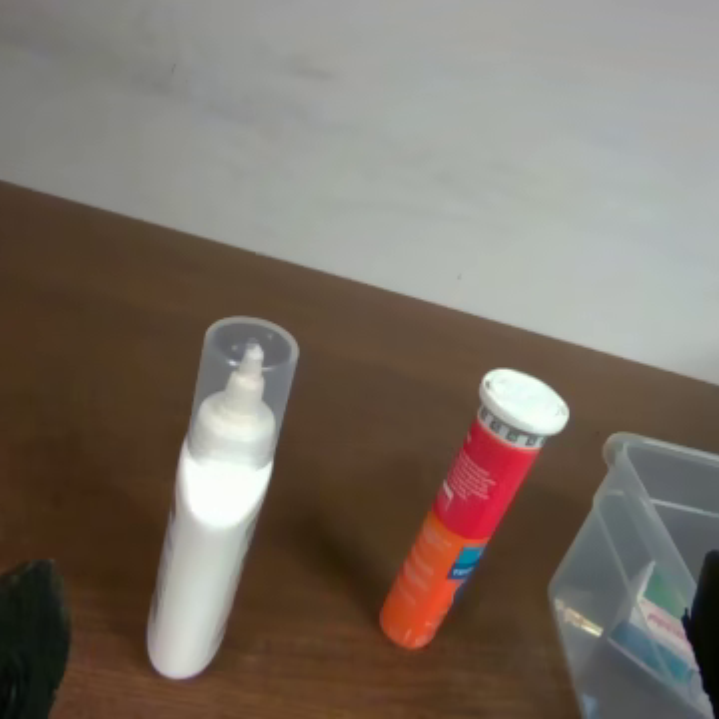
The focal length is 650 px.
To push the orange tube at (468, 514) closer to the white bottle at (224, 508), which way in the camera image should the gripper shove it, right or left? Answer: left
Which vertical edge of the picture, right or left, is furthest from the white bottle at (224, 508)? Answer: right
